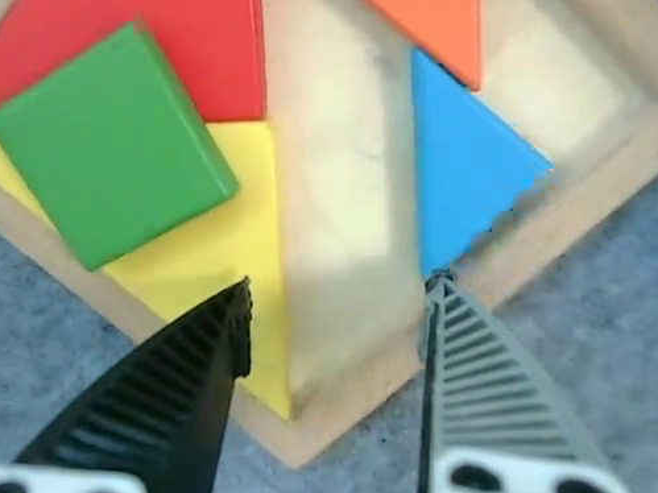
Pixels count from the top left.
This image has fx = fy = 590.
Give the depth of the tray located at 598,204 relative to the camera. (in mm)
113 mm
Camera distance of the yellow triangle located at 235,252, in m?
0.121 m
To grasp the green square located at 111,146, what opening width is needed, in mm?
35 mm
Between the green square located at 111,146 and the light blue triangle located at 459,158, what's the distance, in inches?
2.5 in
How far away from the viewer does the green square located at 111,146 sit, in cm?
10.9 cm
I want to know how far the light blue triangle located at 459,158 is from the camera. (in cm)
11.1 cm
